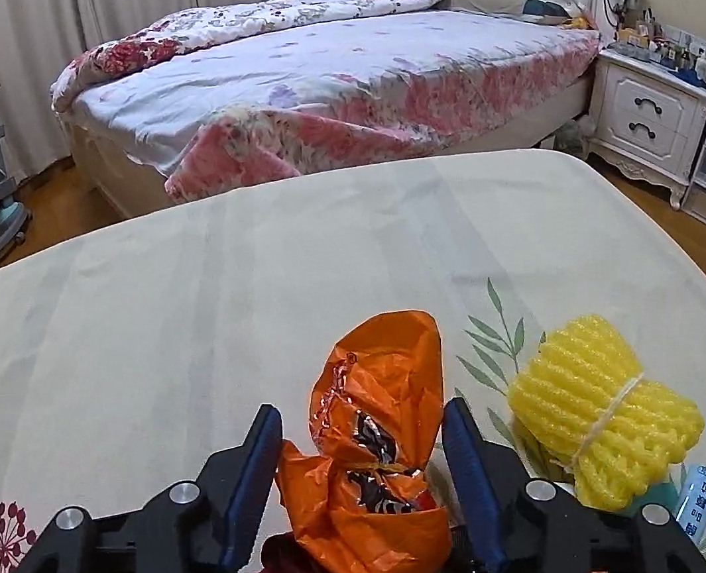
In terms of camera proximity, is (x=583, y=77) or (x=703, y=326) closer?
(x=703, y=326)

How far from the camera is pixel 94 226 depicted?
4.953 feet

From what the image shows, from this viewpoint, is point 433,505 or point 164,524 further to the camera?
point 433,505

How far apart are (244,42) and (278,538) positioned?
3.911ft

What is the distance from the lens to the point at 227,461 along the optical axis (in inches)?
3.31

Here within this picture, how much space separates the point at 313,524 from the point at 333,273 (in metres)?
0.15

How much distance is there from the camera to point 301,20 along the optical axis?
1.19m

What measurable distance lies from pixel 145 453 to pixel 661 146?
1896 millimetres

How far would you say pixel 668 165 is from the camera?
1290 mm

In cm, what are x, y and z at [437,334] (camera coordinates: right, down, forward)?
(2.6, 1.5, 12.2)

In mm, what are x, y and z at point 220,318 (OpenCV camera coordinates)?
(-70, 16, 206)

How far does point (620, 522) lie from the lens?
0.198 feet

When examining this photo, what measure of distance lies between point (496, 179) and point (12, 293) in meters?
0.39

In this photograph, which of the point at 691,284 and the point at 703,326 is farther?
the point at 691,284

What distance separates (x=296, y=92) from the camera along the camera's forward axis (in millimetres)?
526

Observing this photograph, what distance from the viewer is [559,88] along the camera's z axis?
1.12 meters

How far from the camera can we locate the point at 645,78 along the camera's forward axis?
1157 millimetres
